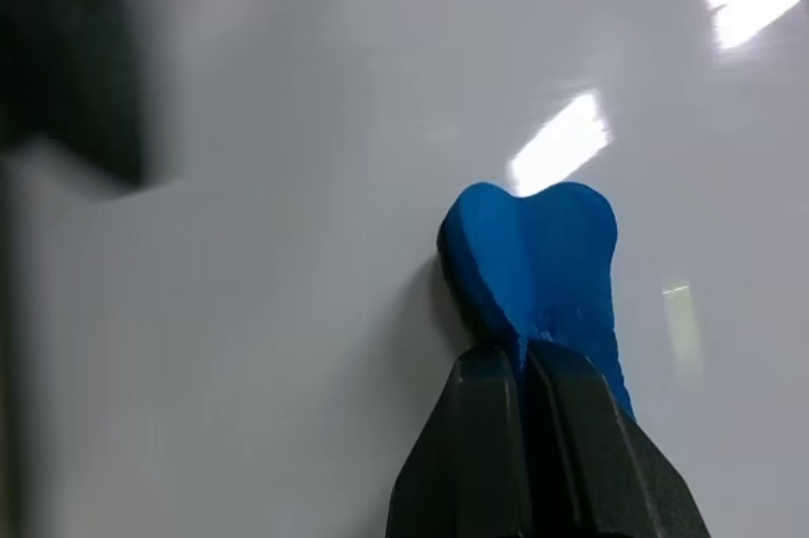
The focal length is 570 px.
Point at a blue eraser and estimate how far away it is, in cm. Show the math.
Position in the image: (526, 262)
Edges: (461, 308), (610, 295)
Span in the image = sqrt((610 - 461)^2 + (308 - 295)^2) = 150 px
Actual span: about 3.0 cm
Depth = focal length * actual span / span in the image = 570 * 3.0 / 150 = 11.4 cm
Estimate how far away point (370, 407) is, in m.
0.11
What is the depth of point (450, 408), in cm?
7.2
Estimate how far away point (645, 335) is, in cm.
12.5
